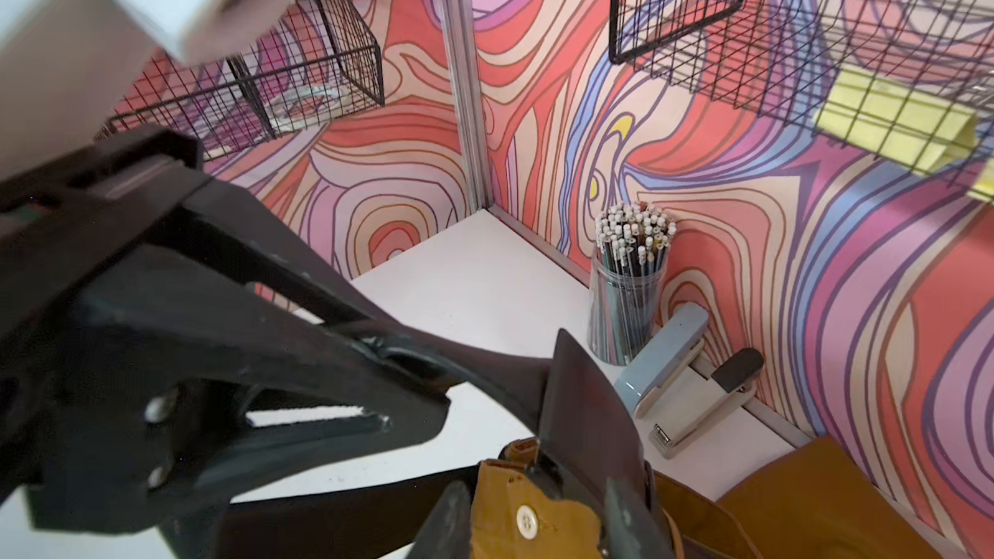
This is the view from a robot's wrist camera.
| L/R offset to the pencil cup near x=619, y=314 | Right: 9 cm |
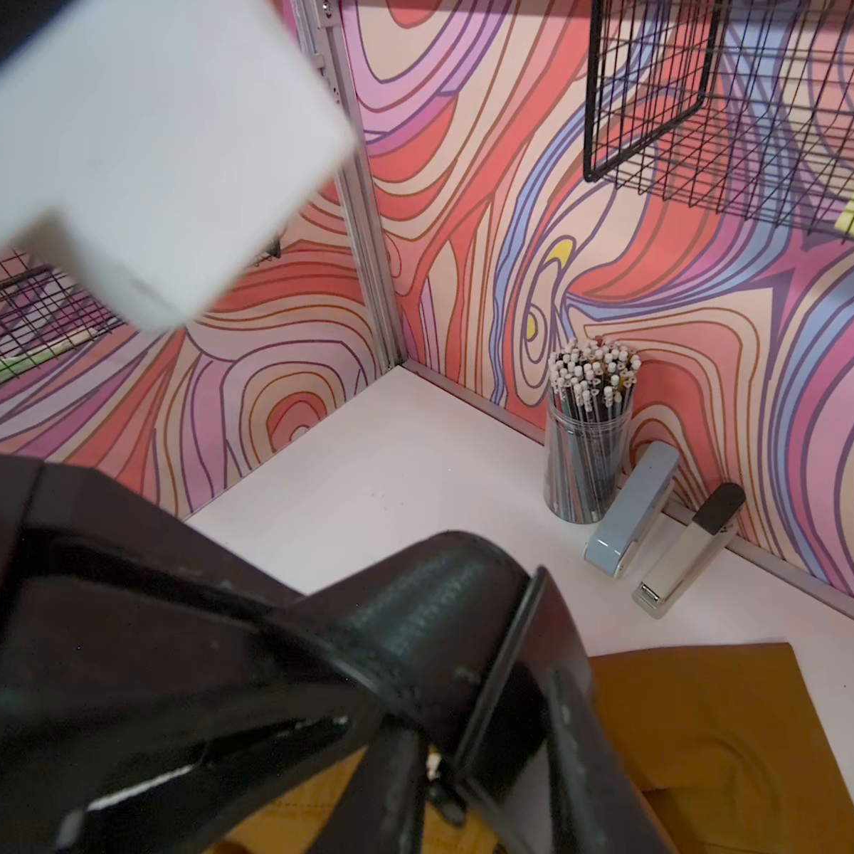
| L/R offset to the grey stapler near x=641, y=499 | Right: 15 cm |
